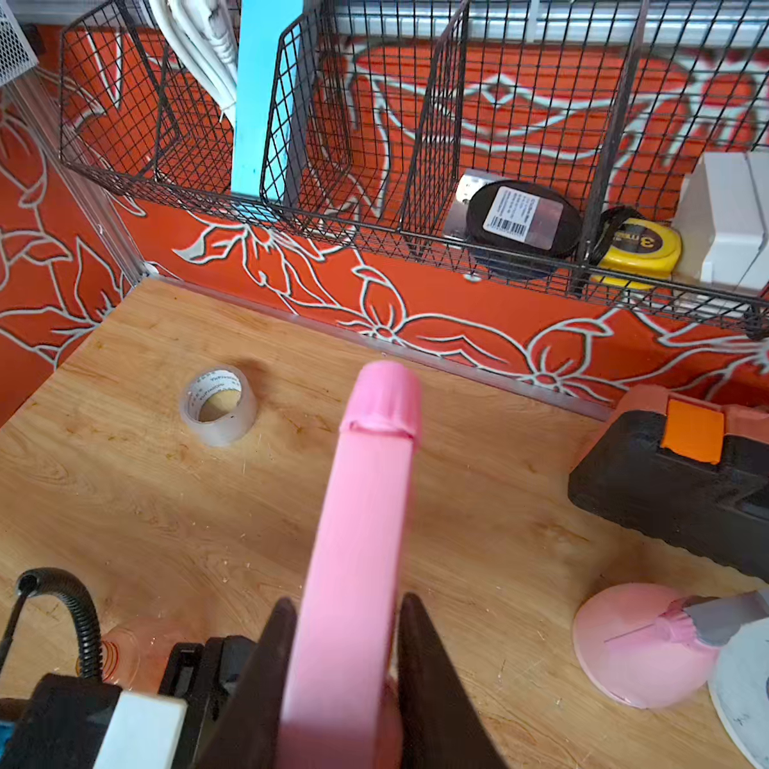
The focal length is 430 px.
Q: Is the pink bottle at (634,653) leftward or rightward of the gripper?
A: Right.
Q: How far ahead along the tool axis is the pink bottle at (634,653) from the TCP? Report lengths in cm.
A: Roughly 12.5 centimeters.
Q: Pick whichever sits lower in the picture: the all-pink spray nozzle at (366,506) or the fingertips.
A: The fingertips.
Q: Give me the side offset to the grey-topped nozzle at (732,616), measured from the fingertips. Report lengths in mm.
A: 221 millimeters to the right.
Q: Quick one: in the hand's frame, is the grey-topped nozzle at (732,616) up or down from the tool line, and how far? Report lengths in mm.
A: 140 millimeters down.
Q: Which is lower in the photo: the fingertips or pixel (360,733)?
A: Pixel (360,733).
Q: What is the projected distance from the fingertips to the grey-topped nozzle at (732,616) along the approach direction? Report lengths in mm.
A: Roughly 104 millimeters.
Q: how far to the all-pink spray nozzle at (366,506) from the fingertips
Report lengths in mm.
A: Roughly 37 millimeters.
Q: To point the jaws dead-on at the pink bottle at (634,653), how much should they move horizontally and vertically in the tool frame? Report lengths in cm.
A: 19.5 centimeters to the right / 20.6 centimeters down.
